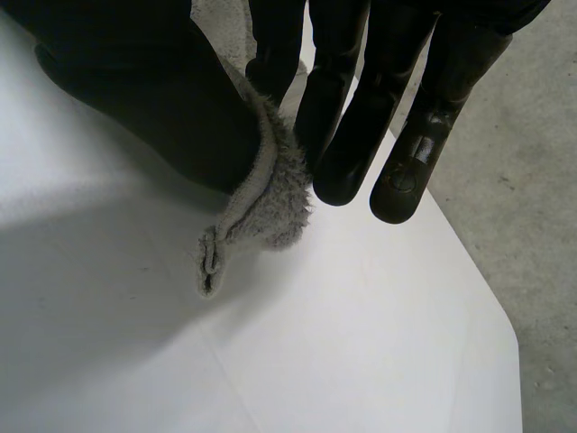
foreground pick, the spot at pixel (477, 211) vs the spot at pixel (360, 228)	the spot at pixel (360, 228)
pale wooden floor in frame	N
